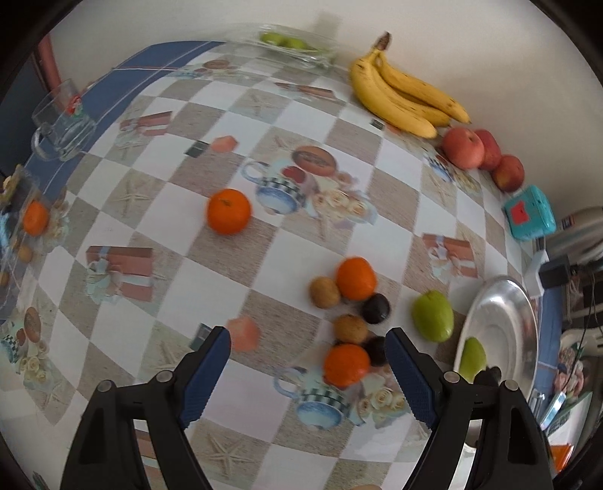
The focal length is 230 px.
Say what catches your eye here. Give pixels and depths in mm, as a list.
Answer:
- orange (346, 365): 158 mm

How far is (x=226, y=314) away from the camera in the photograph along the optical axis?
7.03 inches

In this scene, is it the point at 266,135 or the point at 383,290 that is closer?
the point at 383,290

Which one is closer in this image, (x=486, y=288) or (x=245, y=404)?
(x=245, y=404)

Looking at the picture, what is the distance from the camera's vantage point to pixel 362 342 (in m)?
0.190

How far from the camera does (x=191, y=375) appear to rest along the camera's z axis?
0.070 metres

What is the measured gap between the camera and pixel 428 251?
23.2cm

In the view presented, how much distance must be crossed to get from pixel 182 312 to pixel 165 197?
116mm

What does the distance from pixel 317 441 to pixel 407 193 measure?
27.9cm

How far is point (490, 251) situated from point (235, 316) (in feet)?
1.125

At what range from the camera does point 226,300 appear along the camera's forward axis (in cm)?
18.2

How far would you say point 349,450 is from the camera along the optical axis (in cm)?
16.2

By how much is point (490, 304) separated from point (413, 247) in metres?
0.149

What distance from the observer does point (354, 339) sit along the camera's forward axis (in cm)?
17.3

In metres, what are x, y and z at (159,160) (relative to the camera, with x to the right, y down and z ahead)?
(-0.164, -0.118, 0.203)

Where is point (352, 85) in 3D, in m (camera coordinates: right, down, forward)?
(0.070, -0.267, 0.262)

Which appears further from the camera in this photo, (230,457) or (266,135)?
(266,135)

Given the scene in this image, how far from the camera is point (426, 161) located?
0.892 feet
